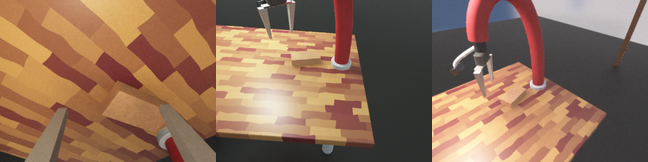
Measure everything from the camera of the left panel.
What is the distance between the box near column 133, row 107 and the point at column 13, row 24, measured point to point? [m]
0.221 m
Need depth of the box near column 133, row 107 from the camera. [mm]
222 mm
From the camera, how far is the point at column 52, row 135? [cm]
9.1 cm
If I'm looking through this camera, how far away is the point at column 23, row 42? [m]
0.181 m
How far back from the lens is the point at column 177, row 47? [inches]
7.8 in
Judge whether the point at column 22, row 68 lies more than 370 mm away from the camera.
No
